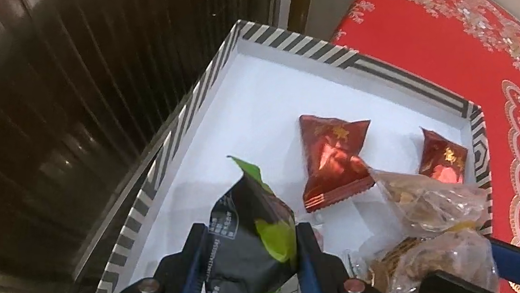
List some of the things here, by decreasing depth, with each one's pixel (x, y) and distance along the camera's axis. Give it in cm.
red candy wrapper: [443, 160]; 16.6 cm
red candy wrapper: [336, 173]; 15.8 cm
clear plastic snack packet: [429, 206]; 11.2 cm

